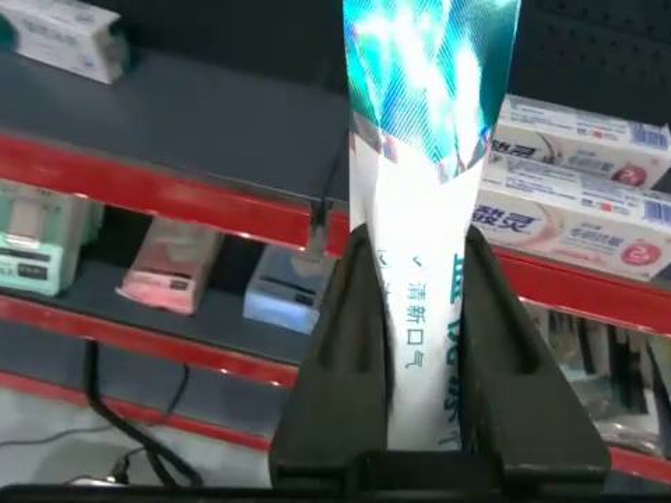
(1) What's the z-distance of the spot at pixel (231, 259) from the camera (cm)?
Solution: 85.3cm
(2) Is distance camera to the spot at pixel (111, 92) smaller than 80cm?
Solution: yes
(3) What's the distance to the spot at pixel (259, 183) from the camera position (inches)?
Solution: 15.4in
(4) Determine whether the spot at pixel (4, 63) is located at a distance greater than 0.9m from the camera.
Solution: no
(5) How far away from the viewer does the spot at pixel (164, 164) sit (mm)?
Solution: 397mm
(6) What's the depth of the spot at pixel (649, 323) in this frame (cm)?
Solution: 37.2cm
